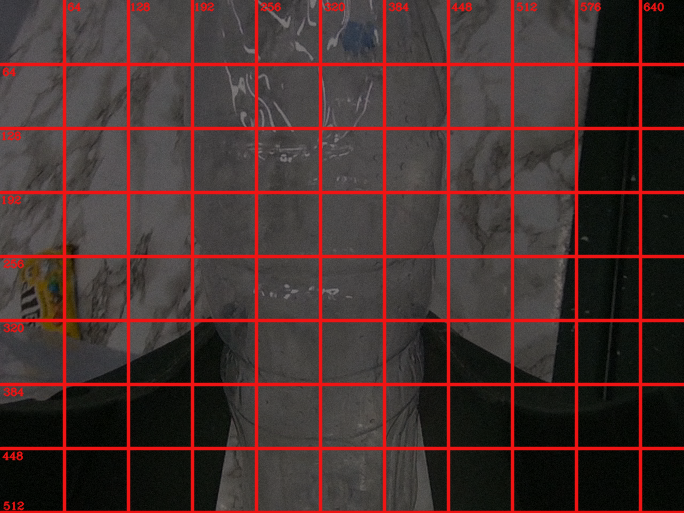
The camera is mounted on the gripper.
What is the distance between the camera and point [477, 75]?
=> 38.2 centimeters
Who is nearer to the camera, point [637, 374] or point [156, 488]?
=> point [156, 488]
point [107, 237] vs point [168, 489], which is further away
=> point [107, 237]
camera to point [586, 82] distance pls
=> 35.7 centimeters
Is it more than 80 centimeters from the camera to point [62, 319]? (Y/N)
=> N
